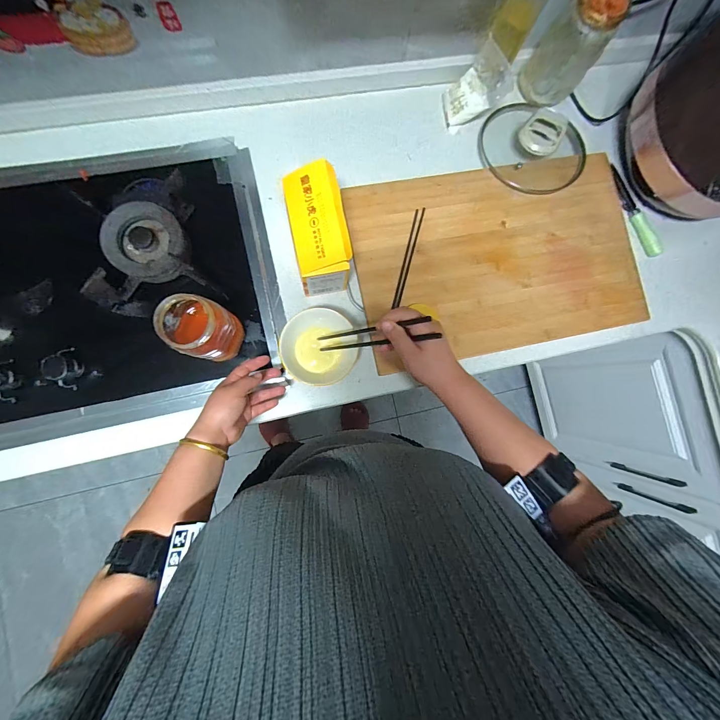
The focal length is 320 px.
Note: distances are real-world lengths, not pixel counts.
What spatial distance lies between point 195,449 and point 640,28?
1.089 m

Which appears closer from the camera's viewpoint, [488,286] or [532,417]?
[488,286]

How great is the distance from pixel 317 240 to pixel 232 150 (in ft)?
1.034

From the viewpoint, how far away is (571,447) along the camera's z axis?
115.5 centimetres

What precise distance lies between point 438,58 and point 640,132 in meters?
0.409

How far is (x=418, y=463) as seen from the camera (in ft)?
0.995

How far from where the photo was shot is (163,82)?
1.789 ft

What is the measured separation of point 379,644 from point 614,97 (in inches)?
39.87

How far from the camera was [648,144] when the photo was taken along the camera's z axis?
0.602 m

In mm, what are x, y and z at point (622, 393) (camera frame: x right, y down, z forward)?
(760, 98, 932)

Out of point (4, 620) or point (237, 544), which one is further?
point (4, 620)

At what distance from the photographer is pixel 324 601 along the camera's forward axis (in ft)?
0.658

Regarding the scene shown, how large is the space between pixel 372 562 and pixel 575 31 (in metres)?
0.822

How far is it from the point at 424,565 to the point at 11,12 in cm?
79.5

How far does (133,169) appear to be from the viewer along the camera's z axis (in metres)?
0.579

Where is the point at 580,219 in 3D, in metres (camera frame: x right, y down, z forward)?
(0.438, -0.279, 0.638)

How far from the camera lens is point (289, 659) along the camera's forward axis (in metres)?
0.178

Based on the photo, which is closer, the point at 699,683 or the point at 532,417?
the point at 699,683

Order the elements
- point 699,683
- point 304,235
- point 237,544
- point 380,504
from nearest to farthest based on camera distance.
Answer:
point 699,683, point 237,544, point 380,504, point 304,235

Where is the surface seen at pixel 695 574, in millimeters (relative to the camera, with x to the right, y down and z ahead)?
(218, 139, 209)

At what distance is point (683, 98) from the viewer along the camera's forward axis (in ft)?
1.787

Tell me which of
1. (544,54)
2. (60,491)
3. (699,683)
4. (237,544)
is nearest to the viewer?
(699,683)

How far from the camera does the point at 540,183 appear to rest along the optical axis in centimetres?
63.1
